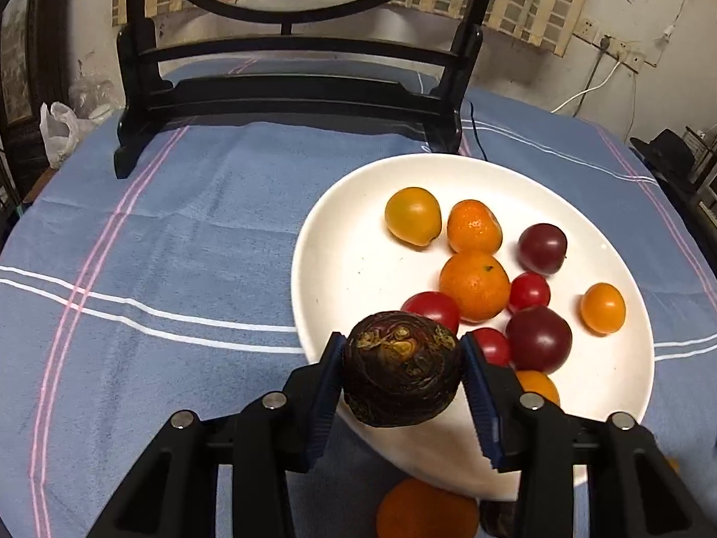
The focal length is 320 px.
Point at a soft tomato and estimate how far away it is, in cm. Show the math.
Pixel: (436, 306)
Opposite edges: (411, 296), (459, 319)
Span in the image = sqrt((459 - 411)^2 + (319 - 296)^2) = 53 px
True span ≈ 2.8 cm
Depth = focal length * true span / span in the image = 320 * 2.8 / 53 = 16.9 cm
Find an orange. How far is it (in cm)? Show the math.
Pixel: (473, 278)
Opposite edges: (452, 256), (499, 313)
Span in the image = sqrt((499 - 452)^2 + (313 - 256)^2) = 74 px
True span ≈ 4.2 cm
Depth = focal length * true span / span in the image = 320 * 4.2 / 74 = 18.2 cm
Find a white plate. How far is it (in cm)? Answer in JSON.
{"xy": [353, 271], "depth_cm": 19.4}
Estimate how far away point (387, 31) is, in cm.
75.3
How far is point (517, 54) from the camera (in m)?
0.805
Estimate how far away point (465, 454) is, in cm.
13.1
